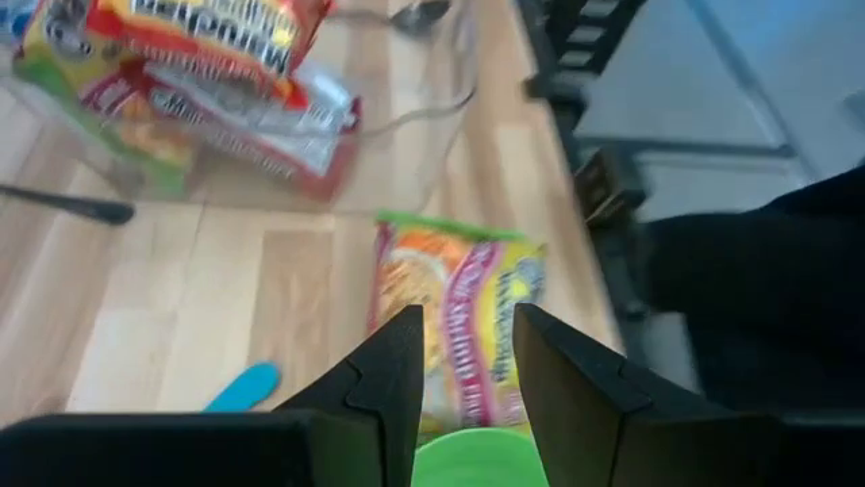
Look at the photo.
Query: Does a leftward translation of the gripper move it away from the green bowl at column 481, row 457? Format: JSON
Result: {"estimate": true}
Query: Ignoring horizontal offset, is the lime chili shrimp ramen packet at column 454, row 268 down or up from the green bowl at column 481, row 457 in the frame? Format: JSON
Result: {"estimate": "up"}
